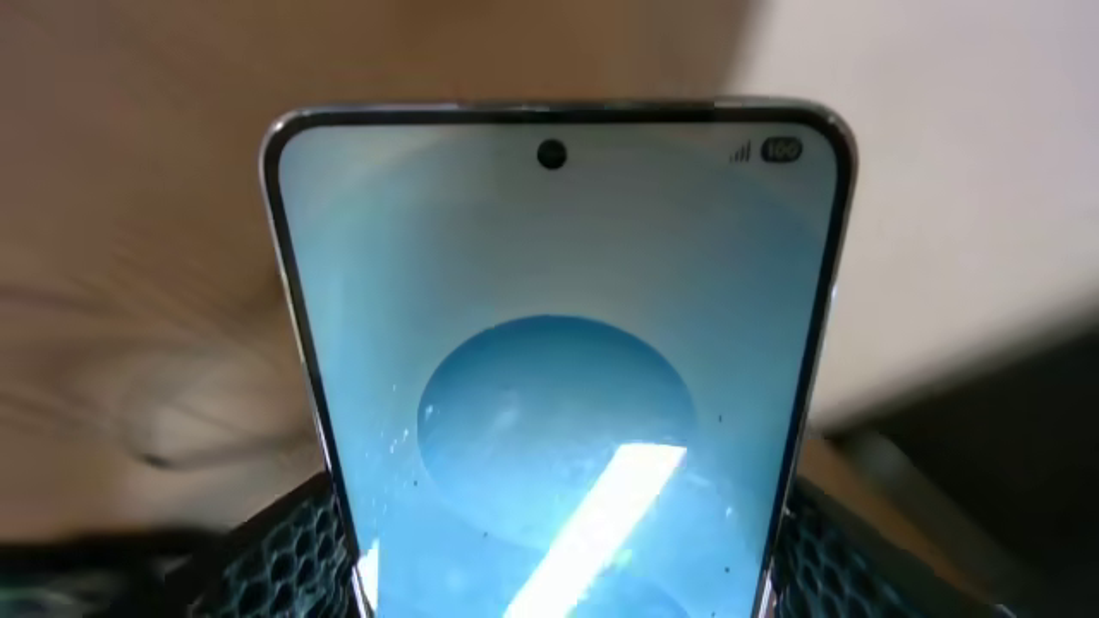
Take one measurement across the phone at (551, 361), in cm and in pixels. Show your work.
Actual size ≈ 7.2 cm
Edge pixels: (304, 365), (814, 357)
Size in pixels = √((814 − 304)² + (365 − 357)²) = 510 px
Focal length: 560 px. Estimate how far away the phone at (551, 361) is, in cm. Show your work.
Depth = focal length × actual size / size in pixels = 560 × 7.2 / 510 = 7.9 cm
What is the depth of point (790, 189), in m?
0.067
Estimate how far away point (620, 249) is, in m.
0.072
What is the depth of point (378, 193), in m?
0.070
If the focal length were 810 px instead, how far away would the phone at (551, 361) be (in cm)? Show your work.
Depth = focal length × actual size / size in pixels = 810 × 7.2 / 510 = 11.4 cm
